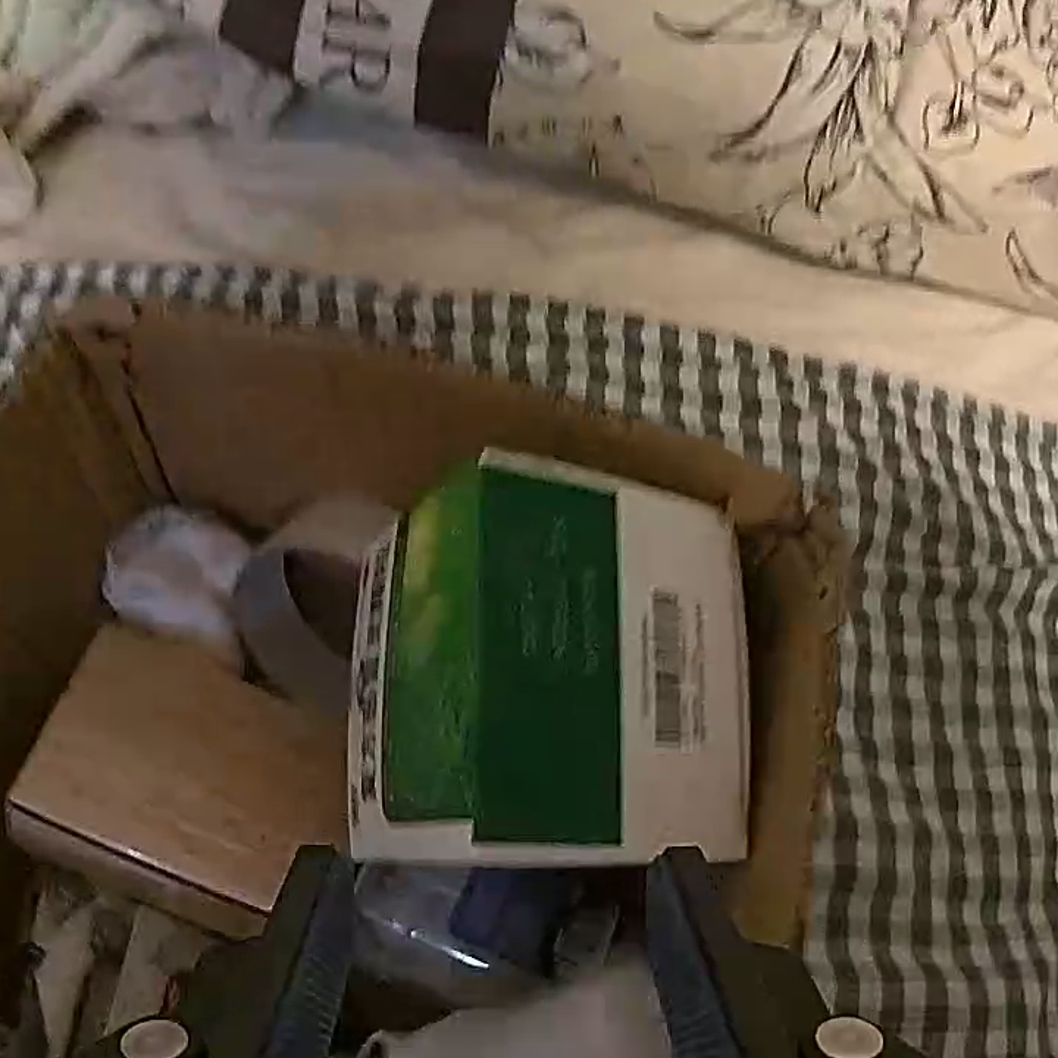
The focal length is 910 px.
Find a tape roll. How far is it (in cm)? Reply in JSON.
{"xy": [296, 604], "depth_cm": 27.5}
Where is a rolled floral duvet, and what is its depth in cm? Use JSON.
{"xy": [900, 31], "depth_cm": 33.6}
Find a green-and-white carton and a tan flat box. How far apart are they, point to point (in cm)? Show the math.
Green-and-white carton: pixel (545, 664), depth ≈ 19.6 cm
Tan flat box: pixel (180, 767), depth ≈ 24.1 cm
Difference across the image ≈ 10.5 cm
Depth difference = 24.1 − 19.6 = 4.5 cm
Total distance = √(difference across the image² + depth difference²) = √(10.5² + 4.5²) = 11.4 cm
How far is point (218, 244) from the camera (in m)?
0.417
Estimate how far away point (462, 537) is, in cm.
20.5
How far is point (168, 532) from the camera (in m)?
0.280
